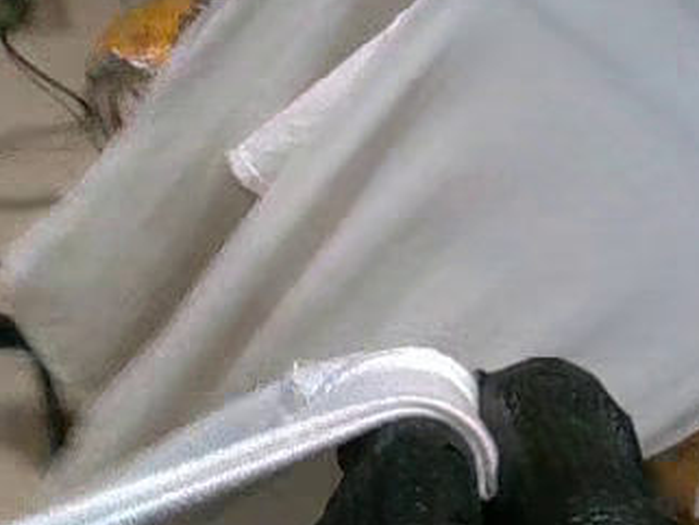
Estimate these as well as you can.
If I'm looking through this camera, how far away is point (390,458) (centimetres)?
7.5
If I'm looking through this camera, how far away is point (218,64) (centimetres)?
61.5
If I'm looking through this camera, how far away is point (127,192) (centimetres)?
67.9
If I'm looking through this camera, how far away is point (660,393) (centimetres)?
53.5
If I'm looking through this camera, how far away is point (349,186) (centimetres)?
55.7
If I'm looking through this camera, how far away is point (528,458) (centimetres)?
7.5
